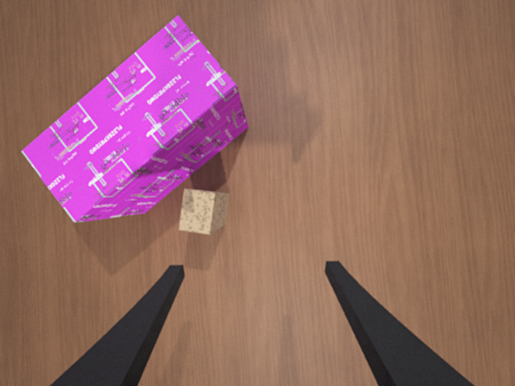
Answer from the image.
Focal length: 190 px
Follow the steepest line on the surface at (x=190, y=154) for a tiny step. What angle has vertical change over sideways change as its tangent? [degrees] About 90°
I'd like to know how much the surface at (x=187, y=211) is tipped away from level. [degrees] About 0°
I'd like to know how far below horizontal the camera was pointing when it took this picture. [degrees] About 87°
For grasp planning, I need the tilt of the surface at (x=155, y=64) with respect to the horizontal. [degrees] About 0°
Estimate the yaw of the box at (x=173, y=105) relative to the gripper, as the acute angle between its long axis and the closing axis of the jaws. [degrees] About 38°
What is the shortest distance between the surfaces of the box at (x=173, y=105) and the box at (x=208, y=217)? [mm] About 23 millimetres
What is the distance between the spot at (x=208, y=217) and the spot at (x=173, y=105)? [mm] About 81 millimetres
